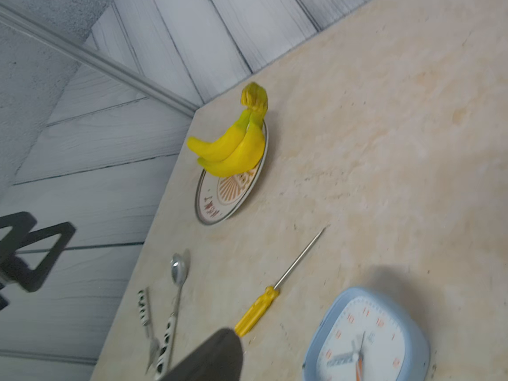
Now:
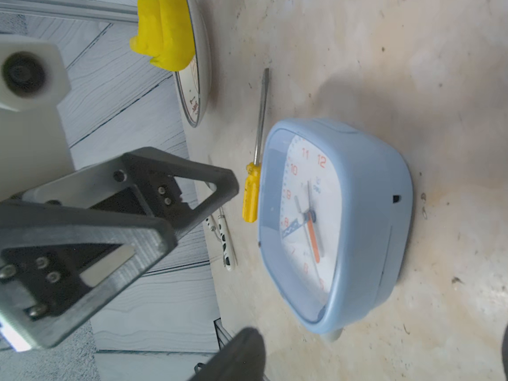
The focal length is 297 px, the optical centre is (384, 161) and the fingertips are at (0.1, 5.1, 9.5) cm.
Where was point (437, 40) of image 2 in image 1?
[462, 285]
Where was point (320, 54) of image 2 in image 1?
[379, 247]
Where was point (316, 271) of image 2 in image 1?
out of view
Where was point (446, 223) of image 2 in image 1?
out of view
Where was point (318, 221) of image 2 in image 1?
[364, 362]
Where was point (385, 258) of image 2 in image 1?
out of view
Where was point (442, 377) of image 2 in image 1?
out of view
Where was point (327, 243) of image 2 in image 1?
[368, 380]
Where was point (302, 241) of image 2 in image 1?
[347, 374]
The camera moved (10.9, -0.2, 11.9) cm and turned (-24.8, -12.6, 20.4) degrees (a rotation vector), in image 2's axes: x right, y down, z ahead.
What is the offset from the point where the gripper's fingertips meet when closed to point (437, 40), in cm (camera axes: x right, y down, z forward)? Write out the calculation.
Same point in image 1: (462, 285)
Lens distortion: small
Without the rotation = (462, 285) rotated by (24.8, 12.6, -20.4) degrees = (547, 110)
Parallax in x = 547 − 437 = 110 px
Pixels from centre = 547 − 384 = 163 px
Depth = (focal length × move right − pixels from centre × move ahead) / parallax = (297 × 10.9 − 163 × 11.9) / 110 = (3237.3 − 1939.7) / 110 = 1297.6 / 110 = 11.8 cm
Right of the camera ≈ 2.1 cm
Down from the camera ≈ -4.5 cm
Offset = (right, down, depth) − fingertips = (2.1, -4.5, 11.8) − (0.1, 5.1, 9.5) = (2.0, -9.6, 2.3) cm
Is that point where the fingertips would close? no
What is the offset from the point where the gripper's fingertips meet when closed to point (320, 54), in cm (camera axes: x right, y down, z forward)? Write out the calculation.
Same point in image 1: (379, 247)
Lens distortion: small
Without the rotation = (379, 247) rotated by (24.8, 12.6, -20.4) degrees = (452, 103)
Parallax in x = 452 − 320 = 132 px
Pixels from centre = 452 − 384 = 68 px
Depth = (focal length × move right − pixels from centre × move ahead) / parallax = (297 × 10.9 − 68 × 11.9) / 132 = (3237.3 − 809.2) / 132 = 2428.1 / 132 = 18.4 cm
Right of the camera ≈ -4.0 cm
Down from the camera ≈ -6.2 cm
Offset = (right, down, depth) − fingertips = (-4.0, -6.2, 18.4) − (0.1, 5.1, 9.5) = (-4.1, -11.3, 8.9) cm
Is that point where the fingertips would close? no
